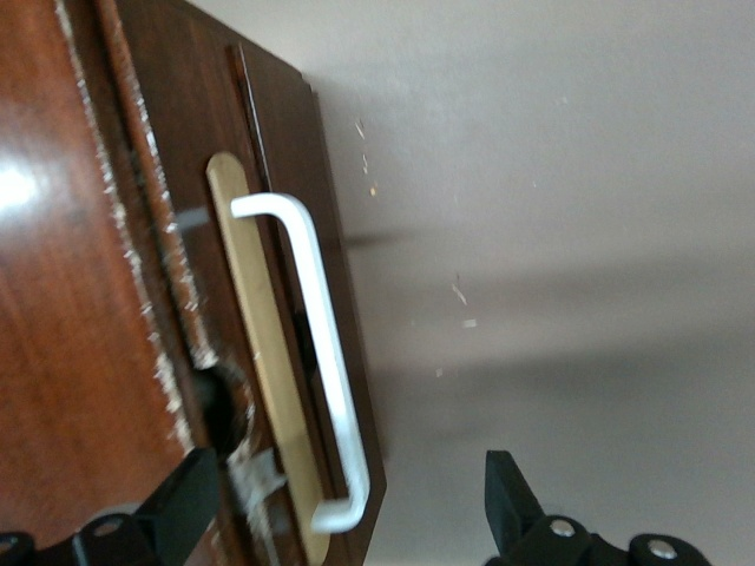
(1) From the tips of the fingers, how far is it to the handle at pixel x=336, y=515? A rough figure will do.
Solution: 7 cm.
